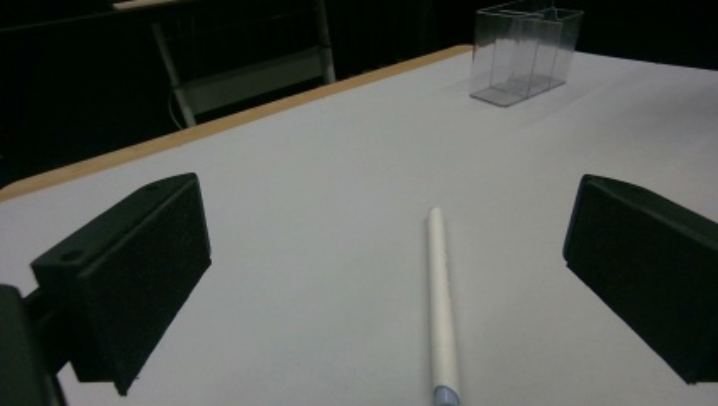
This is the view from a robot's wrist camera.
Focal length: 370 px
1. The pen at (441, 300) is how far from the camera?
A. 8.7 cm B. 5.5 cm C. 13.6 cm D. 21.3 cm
D
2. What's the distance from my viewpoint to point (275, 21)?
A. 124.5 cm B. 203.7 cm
B
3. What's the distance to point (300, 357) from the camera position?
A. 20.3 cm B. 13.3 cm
A
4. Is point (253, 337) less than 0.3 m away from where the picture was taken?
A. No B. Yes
B
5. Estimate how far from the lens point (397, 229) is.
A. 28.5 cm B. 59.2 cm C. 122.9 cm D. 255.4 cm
A
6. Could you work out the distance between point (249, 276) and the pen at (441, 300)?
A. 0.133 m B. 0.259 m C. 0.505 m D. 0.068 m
A
